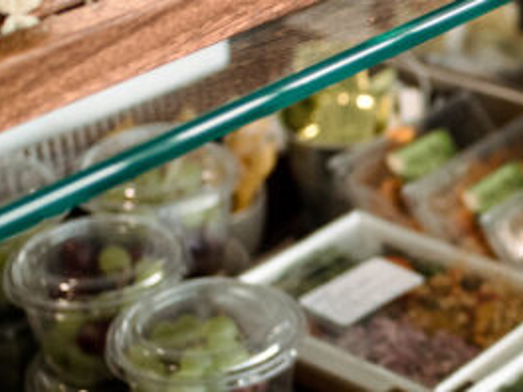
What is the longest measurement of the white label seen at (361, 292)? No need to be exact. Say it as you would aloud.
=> eight centimetres
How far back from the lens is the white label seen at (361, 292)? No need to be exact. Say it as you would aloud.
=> one hundred forty-two centimetres
